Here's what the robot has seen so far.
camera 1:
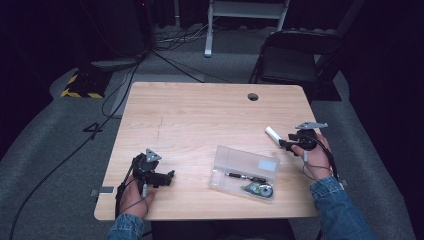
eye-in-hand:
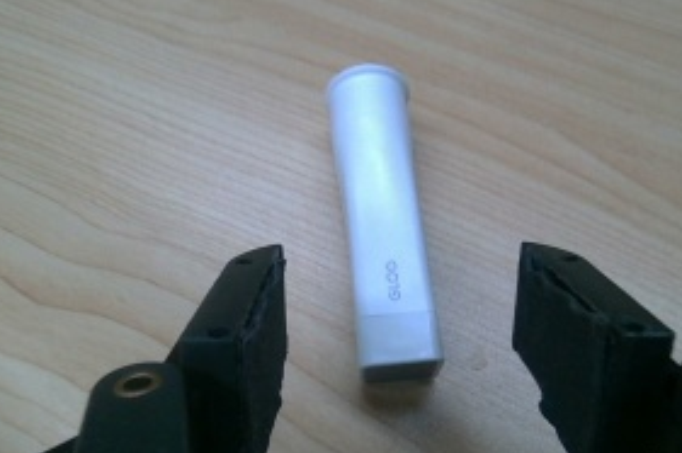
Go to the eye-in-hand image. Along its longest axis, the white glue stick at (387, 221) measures 91 mm.
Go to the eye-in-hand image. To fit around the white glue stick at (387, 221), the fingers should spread 20 mm.
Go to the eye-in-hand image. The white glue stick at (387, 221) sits 135 mm from the camera.
